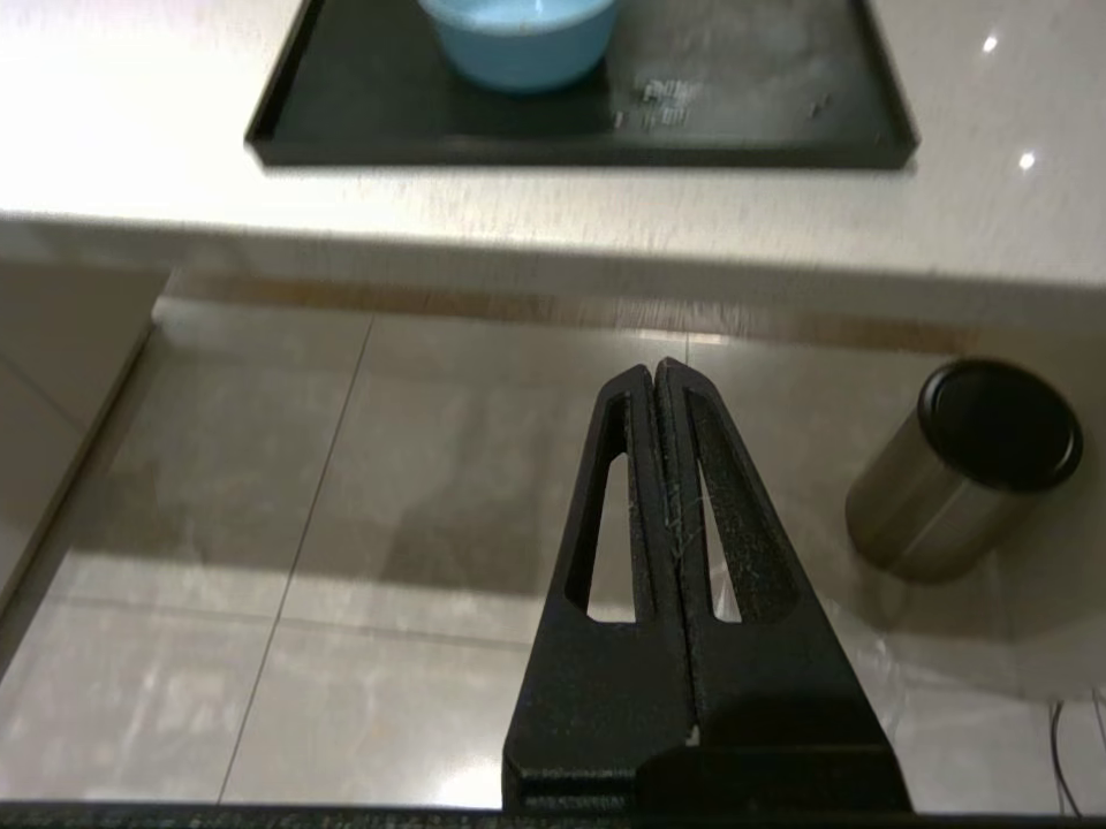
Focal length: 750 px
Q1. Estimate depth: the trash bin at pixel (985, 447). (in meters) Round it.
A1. 0.93 m from the camera.

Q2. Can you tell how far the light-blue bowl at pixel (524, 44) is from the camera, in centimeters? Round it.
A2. Roughly 41 cm from the viewpoint.

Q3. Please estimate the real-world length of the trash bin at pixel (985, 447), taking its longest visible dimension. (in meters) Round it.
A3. Looks like 0.36 m.

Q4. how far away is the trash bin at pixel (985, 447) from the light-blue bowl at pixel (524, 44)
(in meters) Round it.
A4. I get 0.78 m.

